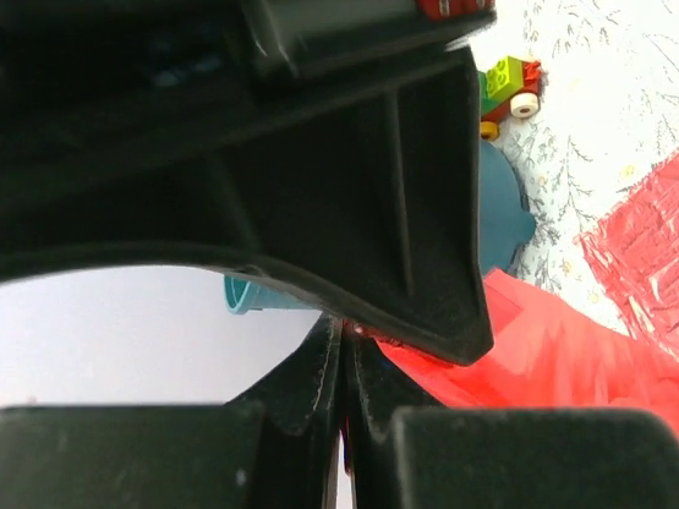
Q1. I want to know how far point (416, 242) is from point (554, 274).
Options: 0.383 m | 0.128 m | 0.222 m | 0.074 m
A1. 0.383 m

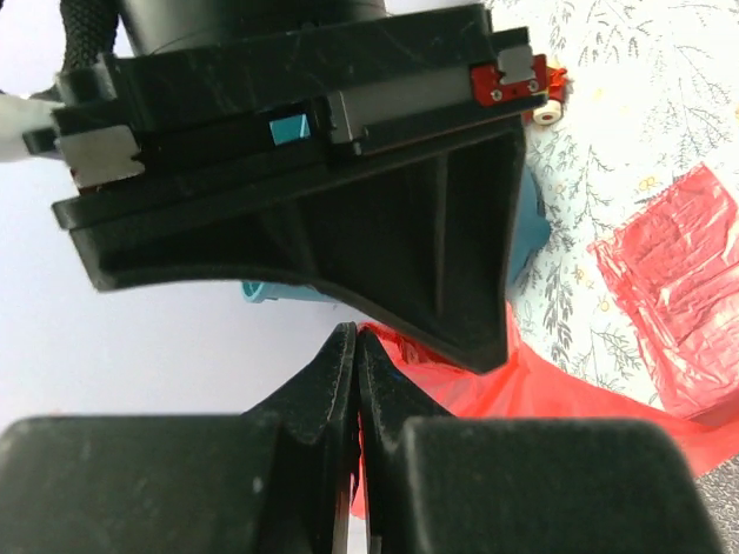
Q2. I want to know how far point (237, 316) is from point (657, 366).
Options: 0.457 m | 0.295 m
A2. 0.457 m

